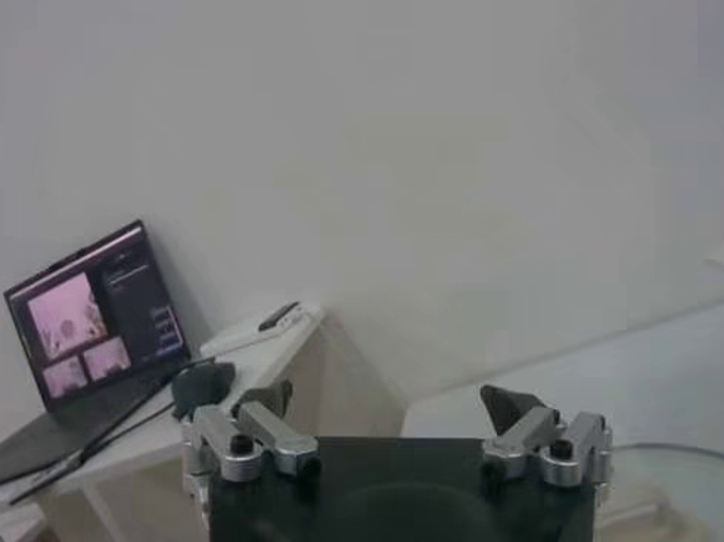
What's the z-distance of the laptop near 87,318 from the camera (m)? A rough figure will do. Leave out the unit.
0.88
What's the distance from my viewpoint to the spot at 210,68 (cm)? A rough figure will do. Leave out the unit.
73
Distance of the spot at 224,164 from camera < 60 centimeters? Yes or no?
no
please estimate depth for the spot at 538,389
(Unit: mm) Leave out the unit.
652
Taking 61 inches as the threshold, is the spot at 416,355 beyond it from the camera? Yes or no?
no
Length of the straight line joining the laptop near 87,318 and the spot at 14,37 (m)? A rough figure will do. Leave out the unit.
0.48
